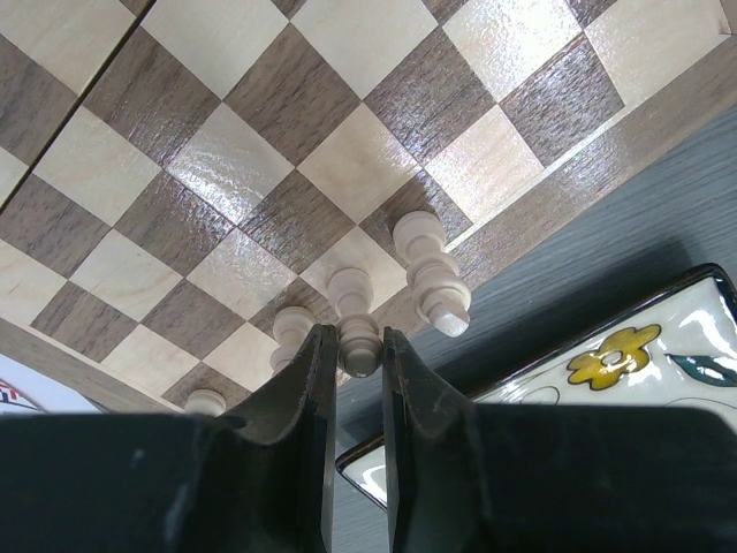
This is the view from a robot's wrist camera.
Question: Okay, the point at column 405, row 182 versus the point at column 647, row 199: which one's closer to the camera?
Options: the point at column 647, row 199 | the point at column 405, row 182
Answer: the point at column 405, row 182

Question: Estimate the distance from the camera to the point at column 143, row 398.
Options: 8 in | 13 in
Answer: 8 in

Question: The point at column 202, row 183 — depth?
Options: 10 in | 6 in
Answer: 6 in

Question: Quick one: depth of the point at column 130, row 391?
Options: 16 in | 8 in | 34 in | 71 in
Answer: 8 in

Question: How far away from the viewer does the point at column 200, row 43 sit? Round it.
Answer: 5 in

